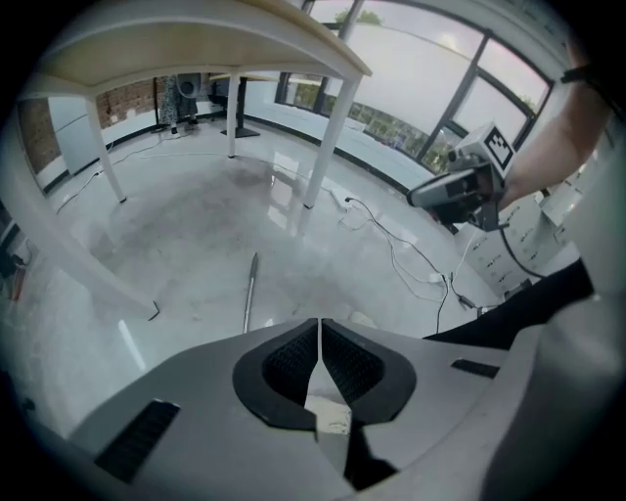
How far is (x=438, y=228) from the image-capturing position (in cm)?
142.1

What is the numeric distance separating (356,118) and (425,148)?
104.1cm

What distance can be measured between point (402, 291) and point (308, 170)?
1.188 m

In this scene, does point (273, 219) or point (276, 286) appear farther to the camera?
point (273, 219)

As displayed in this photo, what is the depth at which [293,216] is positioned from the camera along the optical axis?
0.798m

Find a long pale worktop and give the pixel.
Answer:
(196,39)

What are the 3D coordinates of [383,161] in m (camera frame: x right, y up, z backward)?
(0.836, 1.104, -1.568)

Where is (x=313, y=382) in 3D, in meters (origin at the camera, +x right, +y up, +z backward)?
(-0.008, -0.421, -0.382)

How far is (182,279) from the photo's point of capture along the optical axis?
0.434 meters

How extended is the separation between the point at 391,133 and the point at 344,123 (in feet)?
2.147

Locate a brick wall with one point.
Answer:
[127,98]

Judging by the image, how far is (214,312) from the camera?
0.416 meters

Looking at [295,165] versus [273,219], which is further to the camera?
[295,165]

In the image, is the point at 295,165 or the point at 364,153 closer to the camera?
the point at 295,165

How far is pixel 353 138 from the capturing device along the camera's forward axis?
160.0cm

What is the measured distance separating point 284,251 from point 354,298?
36.7 centimetres

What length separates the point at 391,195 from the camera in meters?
1.480

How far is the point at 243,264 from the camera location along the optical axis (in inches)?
21.68

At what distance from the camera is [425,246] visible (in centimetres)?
105.9
